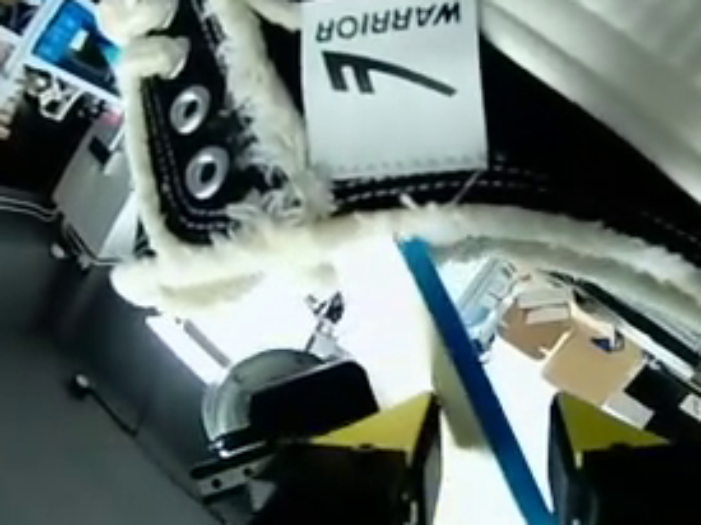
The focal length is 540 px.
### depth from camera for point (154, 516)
Point (154, 516) sits about 3306 mm away.

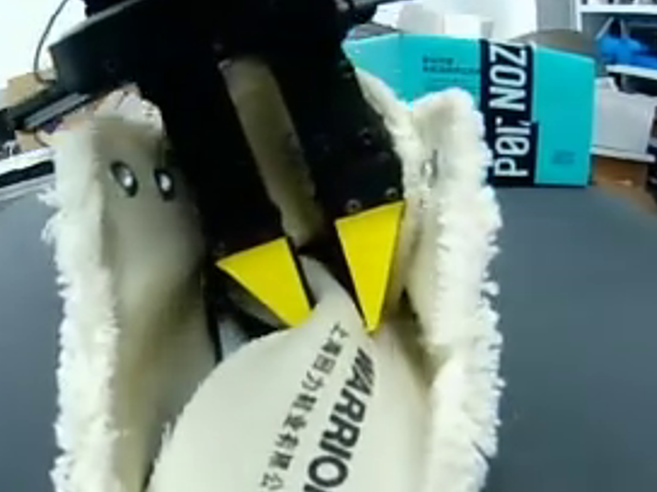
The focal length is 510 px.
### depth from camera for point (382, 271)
Point (382, 271) sits about 138 mm away.

